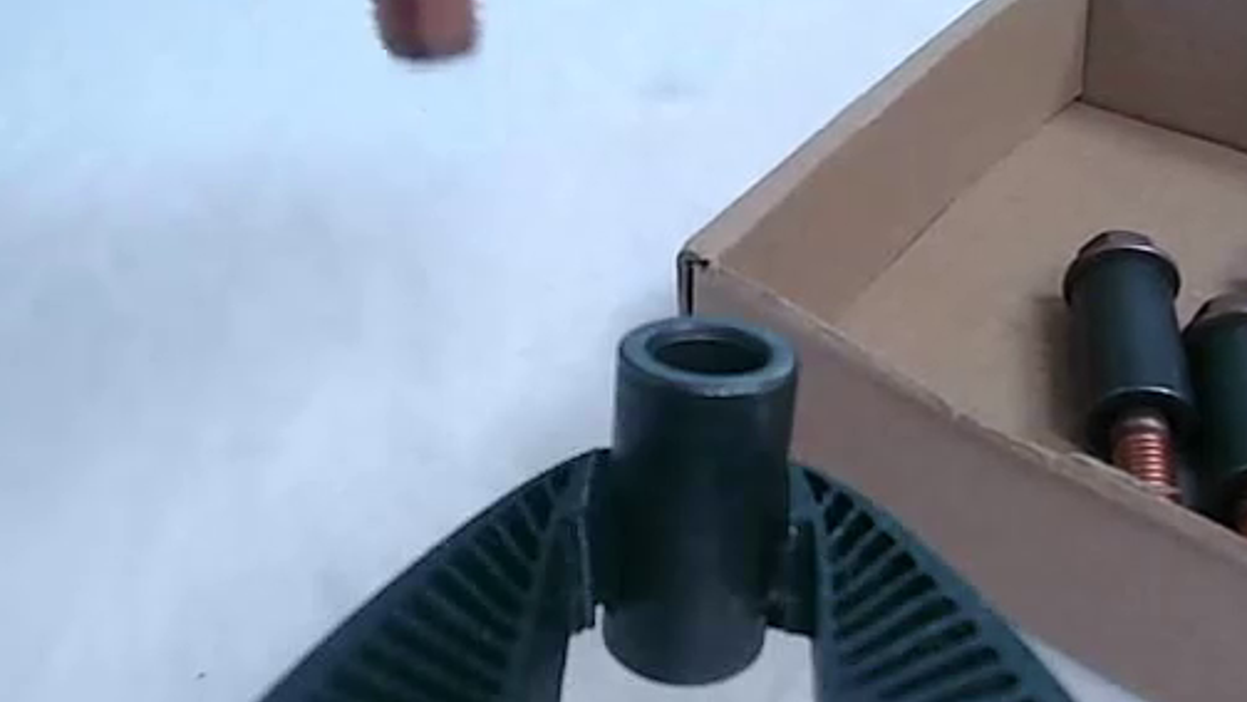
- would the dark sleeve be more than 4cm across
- No
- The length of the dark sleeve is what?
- 4.1cm
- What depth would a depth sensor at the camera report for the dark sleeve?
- 11.4cm
